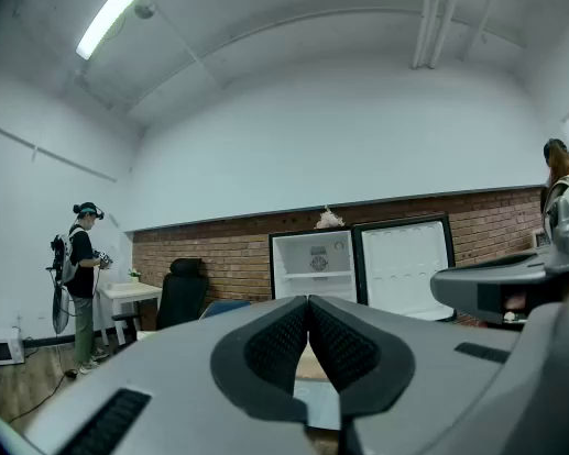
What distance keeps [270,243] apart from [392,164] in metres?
0.973

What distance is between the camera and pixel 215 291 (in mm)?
1473

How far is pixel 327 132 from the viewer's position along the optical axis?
114.5 centimetres

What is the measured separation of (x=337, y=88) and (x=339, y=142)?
2.055 ft

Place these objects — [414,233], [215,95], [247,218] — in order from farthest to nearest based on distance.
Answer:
[215,95]
[247,218]
[414,233]

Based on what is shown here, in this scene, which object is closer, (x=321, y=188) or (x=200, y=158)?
(x=321, y=188)

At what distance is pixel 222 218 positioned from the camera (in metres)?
1.380

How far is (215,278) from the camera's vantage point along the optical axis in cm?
148.7

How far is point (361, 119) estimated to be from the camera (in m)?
1.059

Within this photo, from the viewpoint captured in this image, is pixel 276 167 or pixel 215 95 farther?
pixel 215 95

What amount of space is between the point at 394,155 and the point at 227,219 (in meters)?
1.423

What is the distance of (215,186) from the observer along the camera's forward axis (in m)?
1.438

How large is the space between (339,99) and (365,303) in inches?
60.36

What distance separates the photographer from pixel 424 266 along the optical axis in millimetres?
539

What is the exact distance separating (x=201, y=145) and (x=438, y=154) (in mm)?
2180

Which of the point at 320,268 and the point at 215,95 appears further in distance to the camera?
the point at 215,95

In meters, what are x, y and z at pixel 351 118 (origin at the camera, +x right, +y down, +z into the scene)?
(0.521, -0.874, 1.088)

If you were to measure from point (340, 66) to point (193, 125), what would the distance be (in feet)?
5.964

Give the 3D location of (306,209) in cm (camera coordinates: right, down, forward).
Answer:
(15.7, -13.0, 117.3)

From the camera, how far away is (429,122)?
85.5cm

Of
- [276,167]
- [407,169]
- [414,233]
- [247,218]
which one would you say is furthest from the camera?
[247,218]

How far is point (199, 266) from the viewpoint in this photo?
1.475 meters

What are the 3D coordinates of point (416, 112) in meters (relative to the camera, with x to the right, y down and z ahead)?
(1.042, -0.916, 0.896)
